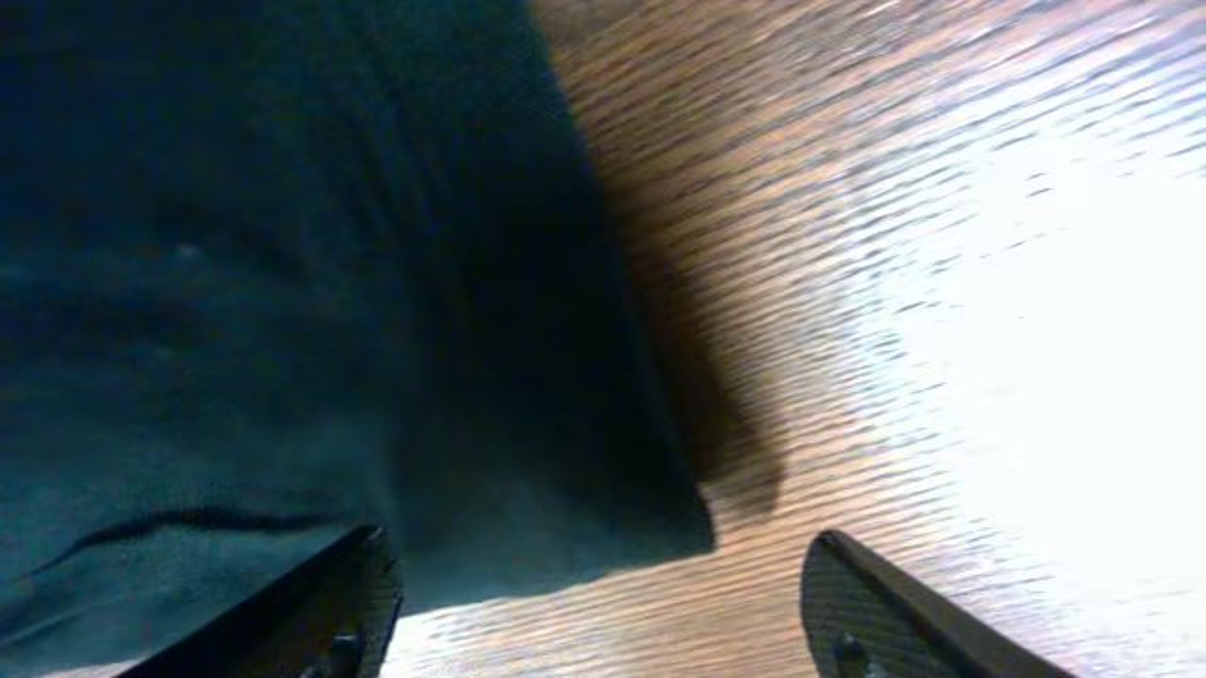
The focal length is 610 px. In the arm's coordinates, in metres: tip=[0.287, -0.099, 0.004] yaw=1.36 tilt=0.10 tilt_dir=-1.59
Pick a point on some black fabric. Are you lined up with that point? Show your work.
Black fabric: pixel (321, 338)
Going straight down, the gripper lands at: (604, 507)
Error right in the picture ≈ -0.045 m
Error up in the picture ≈ 0.030 m
Picture right, in the arm's axes = (cos(yaw), sin(yaw)) = (cos(1.36), sin(1.36)) = (0.209, 0.978)
Picture up, in the arm's axes = (-sin(yaw), cos(yaw)) = (-0.978, 0.209)
Move = error right × picture right + error up × picture up = -0.045 × (0.209, 0.978) + 0.030 × (-0.978, 0.209) = (-0.039, -0.038) m
New position = tip + move = (0.287, -0.099) + (-0.039, -0.038) = (0.248, -0.137) m
Length of the move = √((-0.039)² + (-0.038)²) = 0.054 m
Lined up (within 0.02 m)? 0.054 ≥ 0.02, so no
